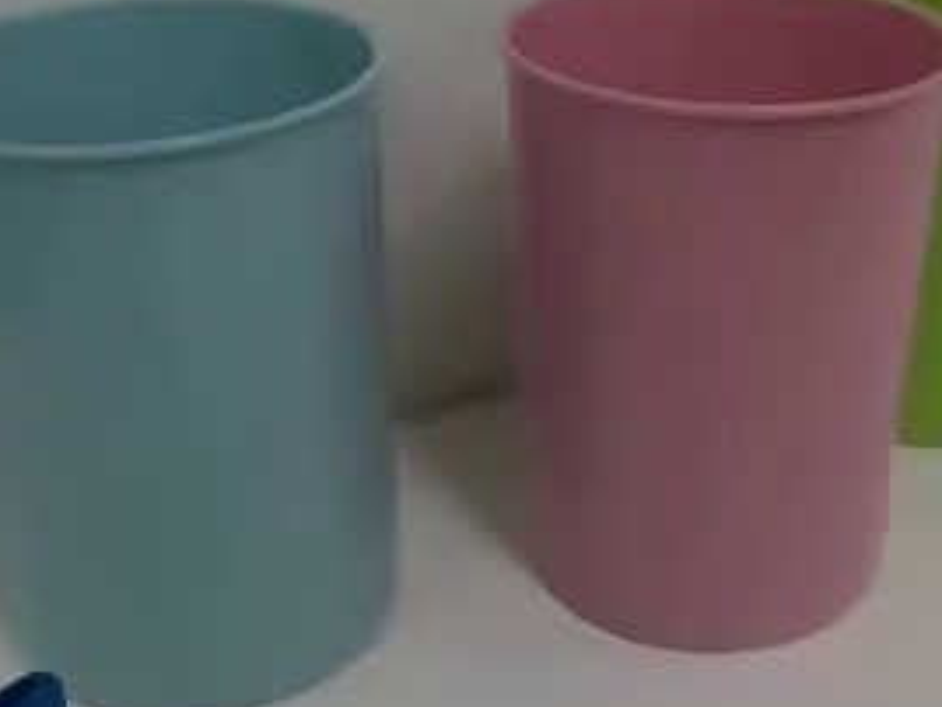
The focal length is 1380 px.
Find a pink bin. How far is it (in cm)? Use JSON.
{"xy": [726, 309], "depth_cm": 45.5}
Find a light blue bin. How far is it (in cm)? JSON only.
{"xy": [162, 362], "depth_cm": 42.7}
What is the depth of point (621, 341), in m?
0.471
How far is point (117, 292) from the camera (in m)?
0.411
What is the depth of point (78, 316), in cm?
41.4
